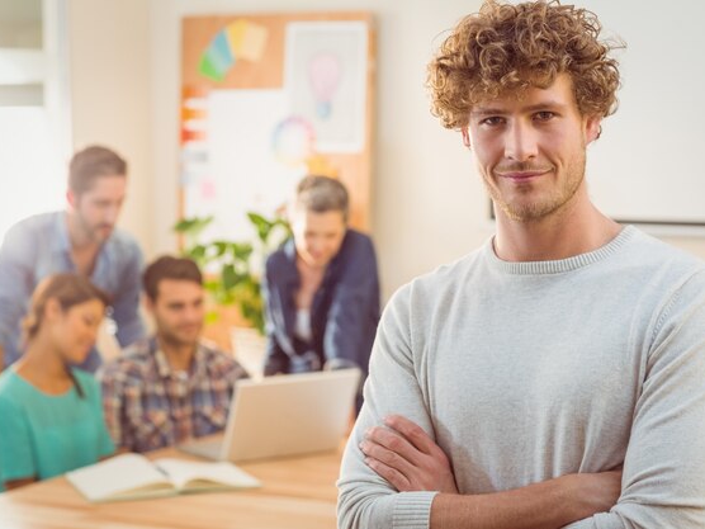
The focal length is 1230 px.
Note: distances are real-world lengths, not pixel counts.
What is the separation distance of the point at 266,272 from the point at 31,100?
1.03 metres

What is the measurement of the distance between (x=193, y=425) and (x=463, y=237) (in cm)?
129

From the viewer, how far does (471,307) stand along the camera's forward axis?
1.92 metres

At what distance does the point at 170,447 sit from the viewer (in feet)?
11.7

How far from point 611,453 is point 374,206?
2.98m

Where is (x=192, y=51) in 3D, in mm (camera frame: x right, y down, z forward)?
(-639, -849, 4904)

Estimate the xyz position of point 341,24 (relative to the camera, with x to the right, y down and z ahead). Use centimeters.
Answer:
(-4, -90, 462)

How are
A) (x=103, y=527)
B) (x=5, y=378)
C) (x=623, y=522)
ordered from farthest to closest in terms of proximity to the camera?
(x=5, y=378) → (x=103, y=527) → (x=623, y=522)

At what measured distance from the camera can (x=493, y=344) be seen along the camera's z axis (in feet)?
6.13

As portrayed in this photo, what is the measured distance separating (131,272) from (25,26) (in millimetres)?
920

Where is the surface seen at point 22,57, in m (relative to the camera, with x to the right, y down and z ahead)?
(-1.14, -0.71, 4.26)

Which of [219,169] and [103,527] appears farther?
[219,169]

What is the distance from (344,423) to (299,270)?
3.33 feet

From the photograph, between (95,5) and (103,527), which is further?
(95,5)

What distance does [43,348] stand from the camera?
3834 millimetres

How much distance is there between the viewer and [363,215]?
4.62 meters

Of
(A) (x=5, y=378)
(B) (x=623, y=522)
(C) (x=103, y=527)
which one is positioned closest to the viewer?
(B) (x=623, y=522)

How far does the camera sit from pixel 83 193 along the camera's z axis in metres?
4.13

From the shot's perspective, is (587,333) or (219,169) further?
(219,169)

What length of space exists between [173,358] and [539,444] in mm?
2302

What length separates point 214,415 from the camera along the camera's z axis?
3848mm

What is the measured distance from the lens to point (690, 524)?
1.71 m

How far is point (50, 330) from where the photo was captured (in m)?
3.87
